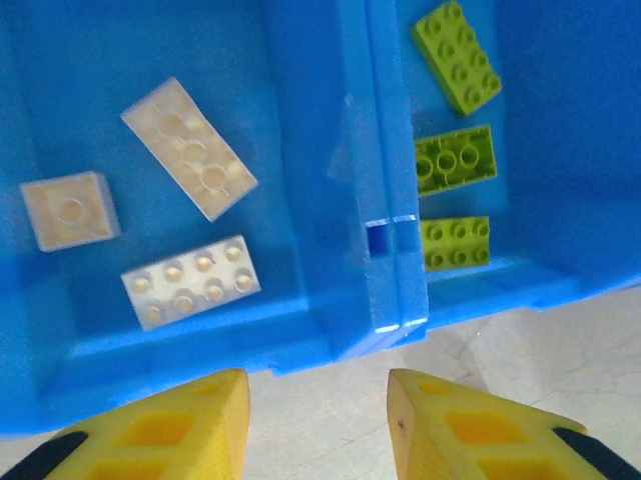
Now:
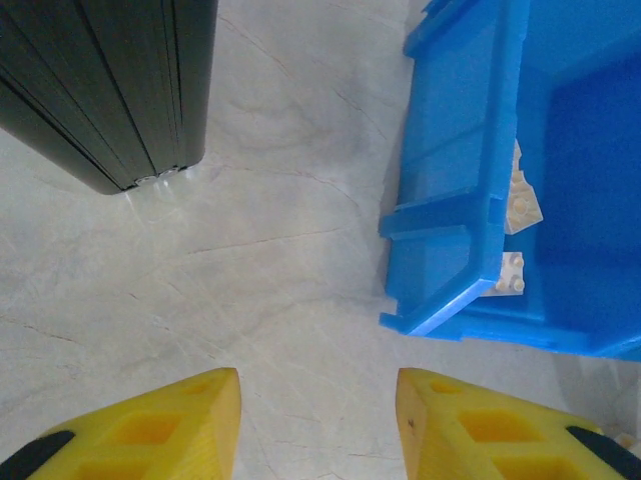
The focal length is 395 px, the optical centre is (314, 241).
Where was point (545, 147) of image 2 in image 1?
[266, 63]
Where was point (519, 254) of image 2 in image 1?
[236, 241]
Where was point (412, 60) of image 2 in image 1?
out of view
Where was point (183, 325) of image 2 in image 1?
out of view
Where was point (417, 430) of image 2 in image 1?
on the gripper
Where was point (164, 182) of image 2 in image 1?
out of view
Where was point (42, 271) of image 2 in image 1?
out of view
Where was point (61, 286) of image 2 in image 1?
out of view
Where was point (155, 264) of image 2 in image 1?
out of view
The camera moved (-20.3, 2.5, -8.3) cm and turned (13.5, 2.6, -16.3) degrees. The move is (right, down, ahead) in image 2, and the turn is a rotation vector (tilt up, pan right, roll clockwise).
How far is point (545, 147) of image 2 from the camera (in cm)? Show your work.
Match in image 1: (266, 63)
Lens distortion: small
With the camera's turn undone = (266, 63) rotated by (-13.5, -2.6, 16.3) degrees = (288, 156)
Shift in x = 288 - 545 = -257 px
Pixels from centre = 288 - 314 = -26 px
Depth = (focal length · move right - pixels from centre · move ahead) / shift = (395 · (-20.3) - (-26) · (-8.3)) / (-257) = (-8018.5 - 215.8) / (-257) = -8234.3 / (-257) = 32.0 cm
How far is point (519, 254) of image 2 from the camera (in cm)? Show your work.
Match in image 1: (236, 241)
Lens distortion: small
With the camera's turn undone = (236, 241) rotated by (-13.5, -2.6, 16.3) degrees = (205, 309)
Shift in x = 205 - 519 = -314 px
Pixels from centre = 205 - 314 = -109 px
Depth = (focal length · move right - pixels from centre · move ahead) / shift = (395 · (-20.3) - (-109) · (-8.3)) / (-314) = (-8018.5 - 904.7) / (-314) = -8923.2 / (-314) = 28.4 cm
